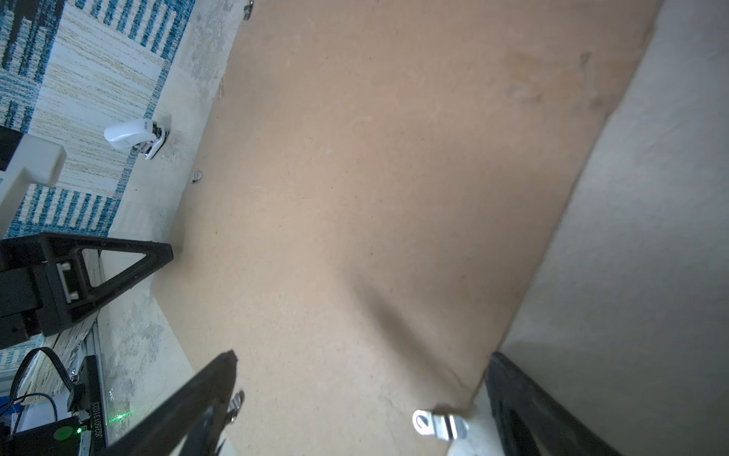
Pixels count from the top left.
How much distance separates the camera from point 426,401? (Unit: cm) 10.9 centimeters or so.
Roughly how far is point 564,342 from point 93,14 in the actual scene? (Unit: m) roughly 0.596 meters
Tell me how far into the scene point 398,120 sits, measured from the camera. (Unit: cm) Approximately 13.6 centimeters.
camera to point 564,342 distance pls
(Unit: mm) Approximately 87 millimeters.
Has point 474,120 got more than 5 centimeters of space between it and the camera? Yes
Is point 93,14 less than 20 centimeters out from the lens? No
